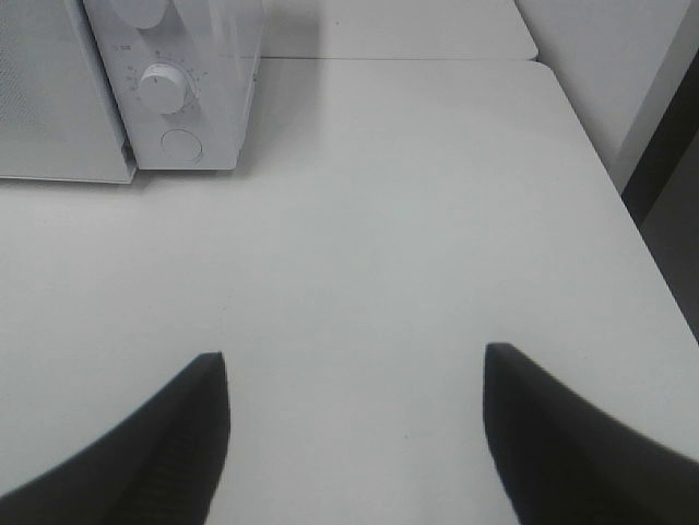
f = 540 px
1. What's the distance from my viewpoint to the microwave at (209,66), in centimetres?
44.7
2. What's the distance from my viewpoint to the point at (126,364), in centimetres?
40.0
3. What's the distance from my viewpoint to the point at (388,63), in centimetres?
69.9
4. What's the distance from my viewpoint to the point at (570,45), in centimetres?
67.4
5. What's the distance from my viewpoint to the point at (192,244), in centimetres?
48.1
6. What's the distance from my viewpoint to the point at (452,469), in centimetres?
35.2
